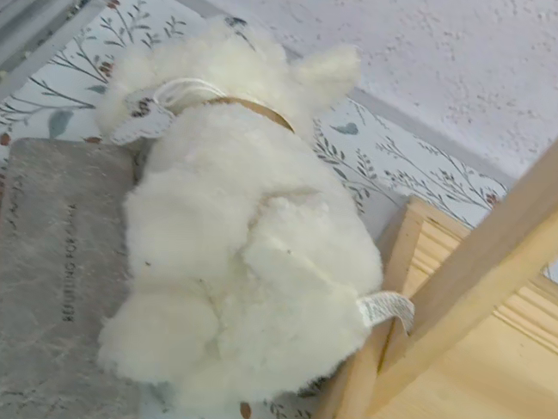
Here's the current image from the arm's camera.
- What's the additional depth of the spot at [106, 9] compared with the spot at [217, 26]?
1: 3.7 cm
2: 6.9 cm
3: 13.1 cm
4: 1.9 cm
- 3: 13.1 cm
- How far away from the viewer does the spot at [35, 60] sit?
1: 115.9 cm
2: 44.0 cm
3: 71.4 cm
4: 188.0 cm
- 2: 44.0 cm
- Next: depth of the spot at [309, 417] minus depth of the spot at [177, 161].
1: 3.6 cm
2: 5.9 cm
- 2: 5.9 cm
